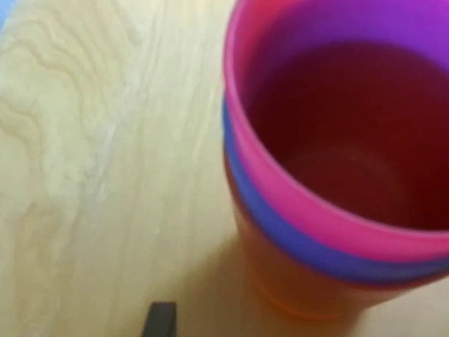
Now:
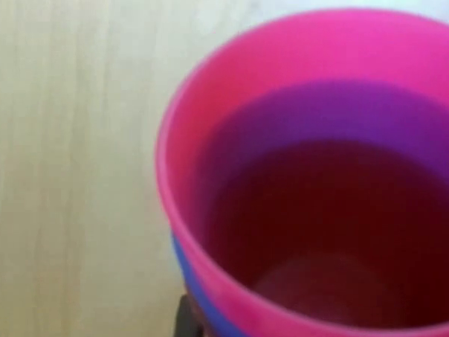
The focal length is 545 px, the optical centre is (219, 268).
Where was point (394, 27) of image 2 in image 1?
out of view
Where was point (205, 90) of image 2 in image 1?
out of view
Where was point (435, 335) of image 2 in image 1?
on the gripper
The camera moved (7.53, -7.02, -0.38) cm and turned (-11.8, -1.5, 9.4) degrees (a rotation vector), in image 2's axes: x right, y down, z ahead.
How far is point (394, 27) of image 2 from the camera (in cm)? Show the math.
In image 1: out of view, so can't triangulate
Depth by eye ~ 11.4 cm
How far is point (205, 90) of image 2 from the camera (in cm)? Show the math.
In image 1: out of view, so can't triangulate
Depth by eye ~ 11.5 cm
